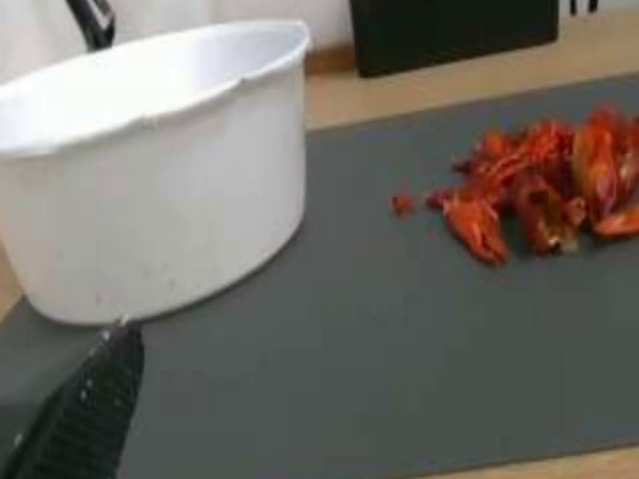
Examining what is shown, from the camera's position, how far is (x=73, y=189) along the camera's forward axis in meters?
0.351

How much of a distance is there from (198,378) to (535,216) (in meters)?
0.188

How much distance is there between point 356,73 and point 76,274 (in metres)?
0.450

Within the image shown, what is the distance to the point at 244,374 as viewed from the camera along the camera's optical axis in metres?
0.306

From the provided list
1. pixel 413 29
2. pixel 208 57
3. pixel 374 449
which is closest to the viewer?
pixel 374 449

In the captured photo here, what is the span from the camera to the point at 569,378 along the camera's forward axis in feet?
0.899

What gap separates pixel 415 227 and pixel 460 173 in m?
0.075

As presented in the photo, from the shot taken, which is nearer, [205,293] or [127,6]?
[205,293]

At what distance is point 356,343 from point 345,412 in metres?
0.041

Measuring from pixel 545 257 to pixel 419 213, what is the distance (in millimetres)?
86

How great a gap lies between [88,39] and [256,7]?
0.665 ft

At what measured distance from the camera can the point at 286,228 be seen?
0.408m

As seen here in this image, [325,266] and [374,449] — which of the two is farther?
[325,266]

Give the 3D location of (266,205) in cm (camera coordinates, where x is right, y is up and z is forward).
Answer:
(-3.1, 1.4, 39.1)

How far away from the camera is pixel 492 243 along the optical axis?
0.361m

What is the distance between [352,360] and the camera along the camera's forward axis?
30.1 cm

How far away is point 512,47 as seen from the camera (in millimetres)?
724

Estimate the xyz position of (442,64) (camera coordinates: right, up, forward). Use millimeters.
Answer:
(138, 146, 733)

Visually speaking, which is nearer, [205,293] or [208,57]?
[205,293]

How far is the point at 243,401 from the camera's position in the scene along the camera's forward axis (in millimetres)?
290

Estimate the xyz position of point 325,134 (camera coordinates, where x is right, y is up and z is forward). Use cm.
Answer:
(0.6, 6.8, 58.3)

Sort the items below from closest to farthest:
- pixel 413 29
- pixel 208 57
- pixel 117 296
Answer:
pixel 117 296 → pixel 208 57 → pixel 413 29

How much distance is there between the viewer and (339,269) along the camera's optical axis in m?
0.371
